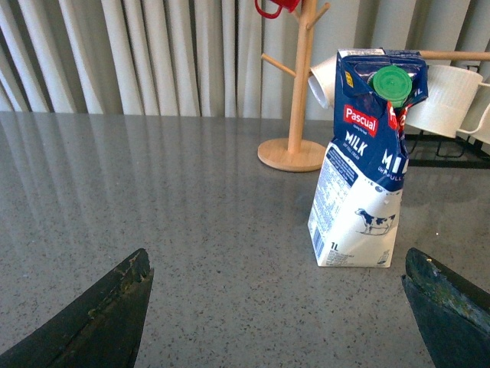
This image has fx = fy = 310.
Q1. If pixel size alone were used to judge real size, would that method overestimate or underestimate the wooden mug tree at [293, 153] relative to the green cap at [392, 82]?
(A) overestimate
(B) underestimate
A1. B

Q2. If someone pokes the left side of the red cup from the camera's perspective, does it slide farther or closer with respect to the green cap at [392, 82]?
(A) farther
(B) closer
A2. B

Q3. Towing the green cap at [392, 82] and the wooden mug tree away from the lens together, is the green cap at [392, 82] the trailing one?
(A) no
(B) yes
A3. B

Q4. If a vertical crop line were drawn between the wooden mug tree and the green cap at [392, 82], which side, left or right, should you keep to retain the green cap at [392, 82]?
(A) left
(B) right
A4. B

